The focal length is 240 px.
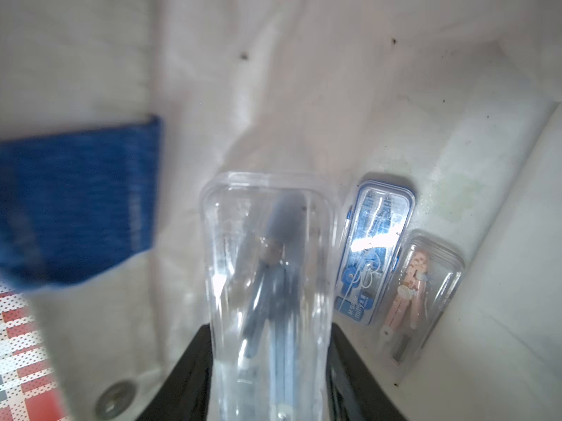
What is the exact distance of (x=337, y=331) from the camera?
0.077 m

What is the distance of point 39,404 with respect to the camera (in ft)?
1.413

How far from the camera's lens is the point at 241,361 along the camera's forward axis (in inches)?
3.40

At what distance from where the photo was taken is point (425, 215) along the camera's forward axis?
9.15 inches

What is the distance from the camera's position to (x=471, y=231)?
210 millimetres

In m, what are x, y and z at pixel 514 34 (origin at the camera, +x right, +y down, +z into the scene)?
(0.151, -0.107, 0.167)

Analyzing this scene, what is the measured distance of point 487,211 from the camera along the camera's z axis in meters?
0.199

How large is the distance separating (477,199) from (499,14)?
12.0 cm

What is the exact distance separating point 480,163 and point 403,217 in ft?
0.224

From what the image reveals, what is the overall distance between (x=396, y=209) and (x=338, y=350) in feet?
0.643

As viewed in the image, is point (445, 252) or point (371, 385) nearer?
point (371, 385)

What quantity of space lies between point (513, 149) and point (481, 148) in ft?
0.059

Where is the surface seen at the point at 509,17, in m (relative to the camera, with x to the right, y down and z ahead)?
(0.148, -0.118, 0.168)

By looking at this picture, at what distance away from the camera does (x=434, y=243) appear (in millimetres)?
230

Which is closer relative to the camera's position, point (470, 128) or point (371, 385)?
point (371, 385)

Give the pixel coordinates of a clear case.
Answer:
(423, 291)

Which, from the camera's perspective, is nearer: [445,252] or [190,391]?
[190,391]

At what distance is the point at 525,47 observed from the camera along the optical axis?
0.164 meters

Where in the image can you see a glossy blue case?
(375, 252)
